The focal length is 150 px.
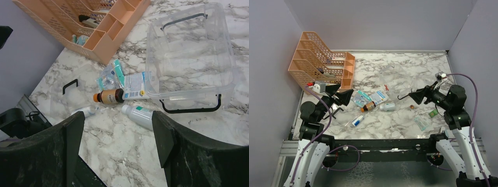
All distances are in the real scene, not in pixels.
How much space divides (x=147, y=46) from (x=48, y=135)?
0.33 m

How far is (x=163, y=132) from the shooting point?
108 millimetres

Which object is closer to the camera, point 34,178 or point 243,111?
point 34,178

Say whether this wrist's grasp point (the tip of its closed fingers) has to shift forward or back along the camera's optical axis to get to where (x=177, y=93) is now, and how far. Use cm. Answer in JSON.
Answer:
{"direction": "forward", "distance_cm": 13.8}

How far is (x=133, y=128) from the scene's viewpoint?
42.7cm

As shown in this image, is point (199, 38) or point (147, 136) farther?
point (199, 38)

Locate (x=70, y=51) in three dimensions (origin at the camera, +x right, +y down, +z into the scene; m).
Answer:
(-0.272, -0.207, 0.748)

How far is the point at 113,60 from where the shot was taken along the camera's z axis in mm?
579

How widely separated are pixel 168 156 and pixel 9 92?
85.9 centimetres

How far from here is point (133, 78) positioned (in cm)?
47.7

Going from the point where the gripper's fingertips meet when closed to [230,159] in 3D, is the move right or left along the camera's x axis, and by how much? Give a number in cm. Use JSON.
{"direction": "right", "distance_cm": 3.9}

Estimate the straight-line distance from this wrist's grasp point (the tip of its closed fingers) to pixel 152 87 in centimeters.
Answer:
19.3

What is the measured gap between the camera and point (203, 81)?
0.39 meters

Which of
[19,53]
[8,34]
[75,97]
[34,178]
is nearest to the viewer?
[34,178]

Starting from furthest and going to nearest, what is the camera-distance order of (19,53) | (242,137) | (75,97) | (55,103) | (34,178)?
(19,53), (55,103), (75,97), (242,137), (34,178)

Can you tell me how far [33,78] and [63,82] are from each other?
0.760 ft

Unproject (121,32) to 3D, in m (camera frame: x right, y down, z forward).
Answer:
(-0.015, -0.232, 0.571)

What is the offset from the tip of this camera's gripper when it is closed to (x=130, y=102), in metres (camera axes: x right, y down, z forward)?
(0.023, 0.006, 0.317)

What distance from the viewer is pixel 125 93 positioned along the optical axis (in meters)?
0.47

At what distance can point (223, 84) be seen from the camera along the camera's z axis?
36.5cm

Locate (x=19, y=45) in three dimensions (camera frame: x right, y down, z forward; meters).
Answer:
(-0.475, -0.218, 0.681)

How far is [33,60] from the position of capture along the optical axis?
2.438 ft

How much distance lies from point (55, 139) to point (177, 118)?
345 millimetres

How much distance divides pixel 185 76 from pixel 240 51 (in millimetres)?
141

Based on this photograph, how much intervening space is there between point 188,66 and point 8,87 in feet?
2.57

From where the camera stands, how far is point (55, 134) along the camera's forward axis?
0.287ft

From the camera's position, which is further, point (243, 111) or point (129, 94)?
point (129, 94)
